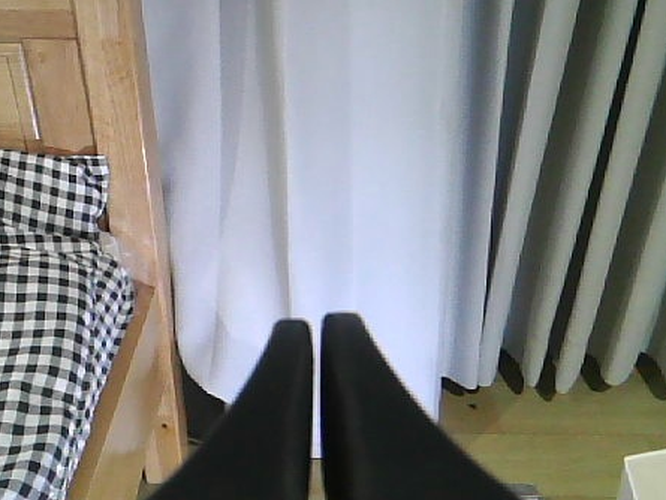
what's the real distance pixel (657,297) to pixel (142,139) Answer: 3.0 ft
How far away does pixel (404,12) sit from the point where this was shot? Answer: 3.0 ft
How far does pixel (576,318) lie from the point of view of this shot? Answer: 4.2 ft
the depth at pixel (560,226)? Answer: 4.0 ft
Report the depth value at pixel (118,413). Answer: 2.8 ft
What depth does the camera see pixel (662,324) at? Answer: 4.6 ft
So how far away from us is pixel (142,139) in this picture? Answer: 2.9 ft
How far does the camera sit from pixel (657,297)? Answer: 4.3 ft
